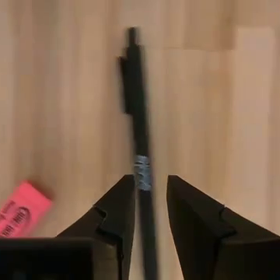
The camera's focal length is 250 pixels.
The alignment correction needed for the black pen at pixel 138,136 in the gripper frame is 0.6 centimeters to the left and 1.2 centimeters up.
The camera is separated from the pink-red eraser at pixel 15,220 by 13.4 centimeters.
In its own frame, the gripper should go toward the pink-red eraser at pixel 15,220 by 7.1 centimeters to the left and 3.0 centimeters down.
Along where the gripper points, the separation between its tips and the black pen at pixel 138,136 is 3.0 centimeters.
